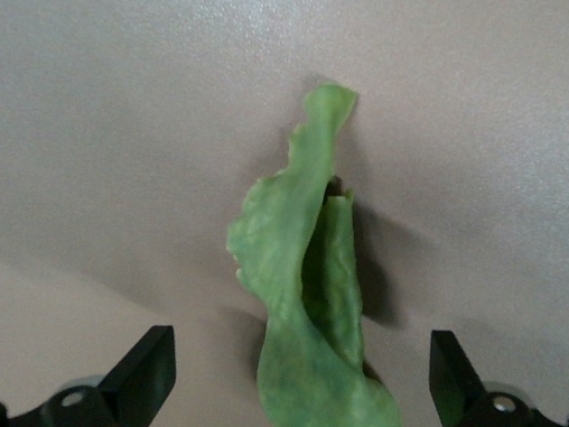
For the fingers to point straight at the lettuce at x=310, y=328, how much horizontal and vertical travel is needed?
Right 0.4 centimeters and up 2.1 centimeters.
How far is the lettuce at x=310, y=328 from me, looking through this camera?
Roughly 13.3 centimeters.
